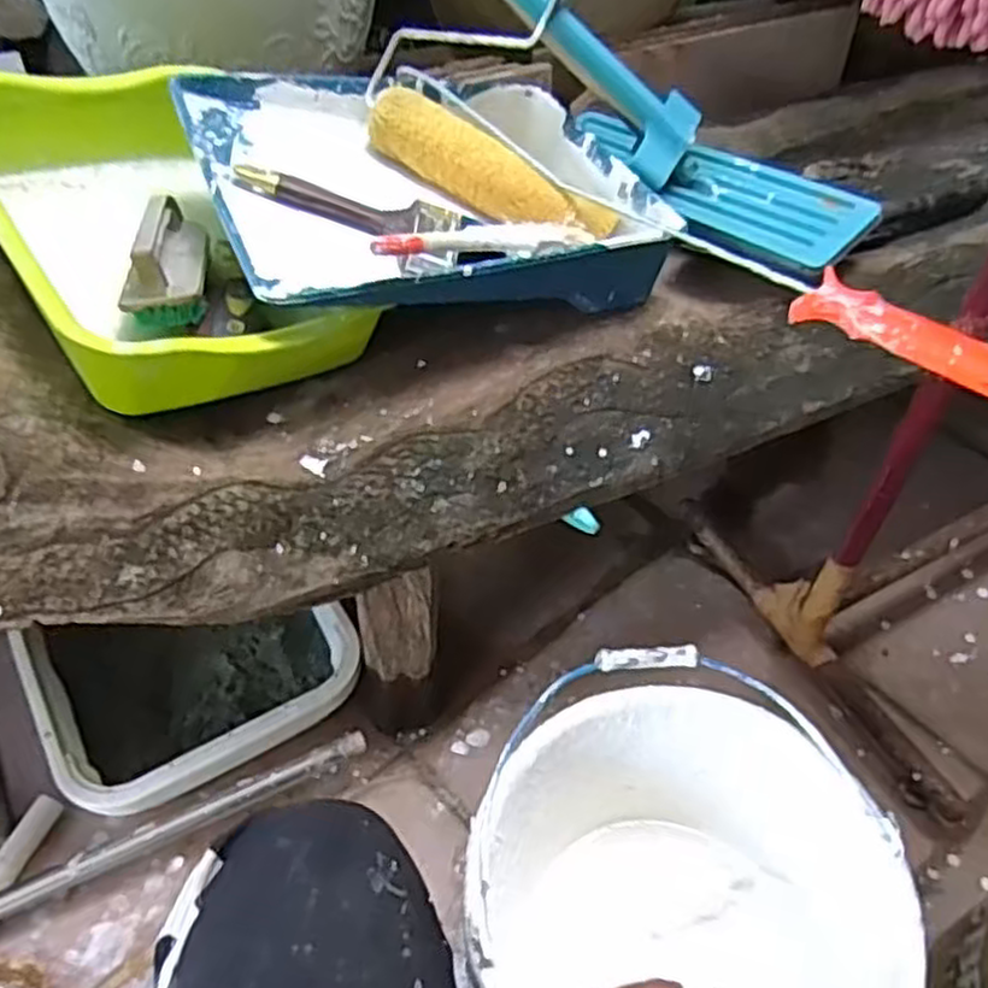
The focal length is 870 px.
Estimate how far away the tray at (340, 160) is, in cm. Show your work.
Edges: (223, 230), (660, 236)
True size across the view ~ 36.6 cm
Size in pixels = sqrt((660 - 223)**2 + (236 - 230)**2) = 437 px
Distance = focal length * true size / size in pixels = 870 * 36.6 / 437 = 72.9 cm
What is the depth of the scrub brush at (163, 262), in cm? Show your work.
Edges: (171, 195), (141, 323)
True size across the view ~ 10.0 cm
Size in pixels = sqrt((171 - 141)**2 + (323 - 195)**2) = 131 px
Distance = focal length * true size / size in pixels = 870 * 10.0 / 131 = 66.4 cm
